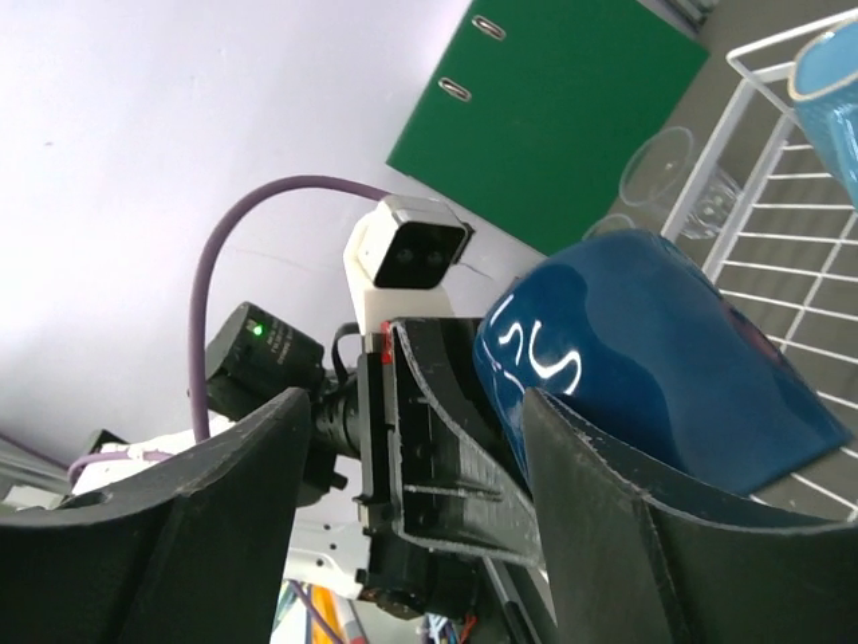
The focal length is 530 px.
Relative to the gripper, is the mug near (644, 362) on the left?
no

